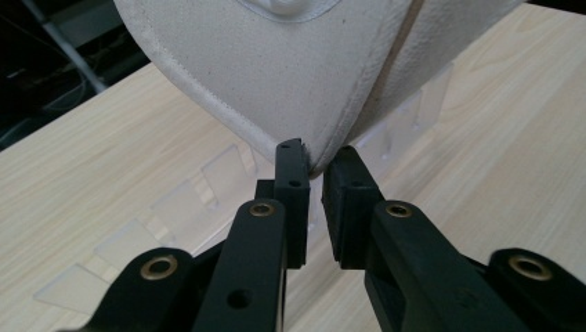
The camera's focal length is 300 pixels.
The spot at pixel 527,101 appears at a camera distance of 26.8cm.
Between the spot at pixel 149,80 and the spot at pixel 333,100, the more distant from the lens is the spot at pixel 149,80.
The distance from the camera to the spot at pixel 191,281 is 6.0cm.
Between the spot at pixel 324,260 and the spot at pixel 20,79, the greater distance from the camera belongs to the spot at pixel 20,79.
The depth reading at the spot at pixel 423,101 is 22.5cm.
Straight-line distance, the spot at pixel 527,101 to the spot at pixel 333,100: 26.3cm.
